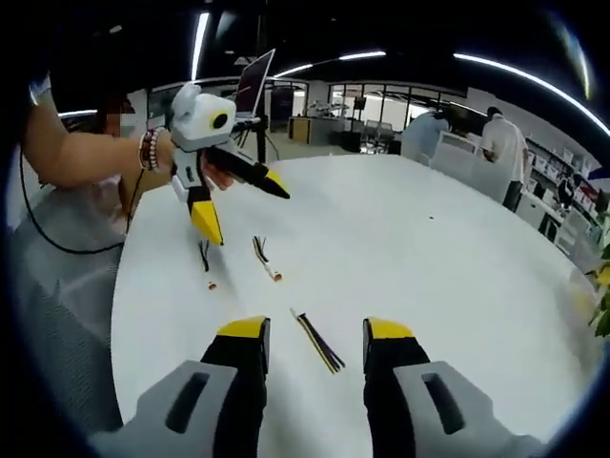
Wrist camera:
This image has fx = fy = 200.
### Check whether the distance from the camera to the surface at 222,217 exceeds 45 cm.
no

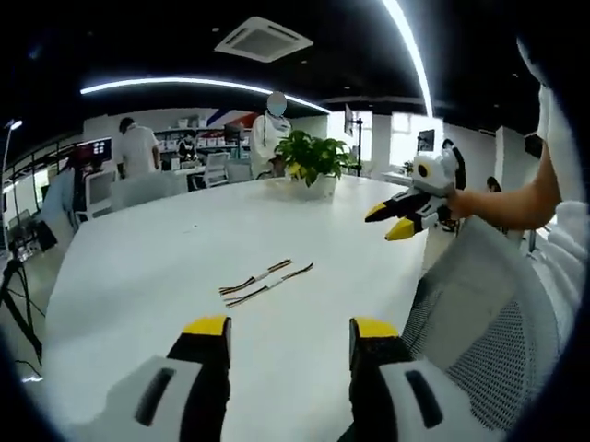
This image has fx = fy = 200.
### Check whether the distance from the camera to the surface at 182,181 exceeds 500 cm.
no

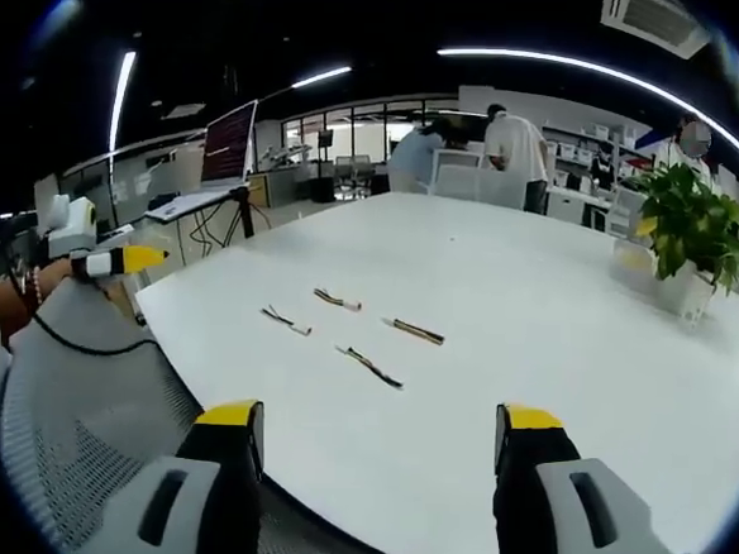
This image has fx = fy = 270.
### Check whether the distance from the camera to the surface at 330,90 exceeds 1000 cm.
no

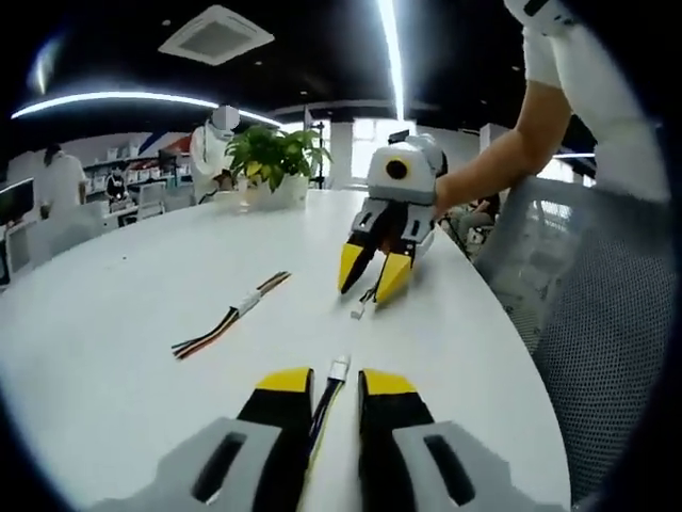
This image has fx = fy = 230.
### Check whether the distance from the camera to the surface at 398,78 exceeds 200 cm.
yes

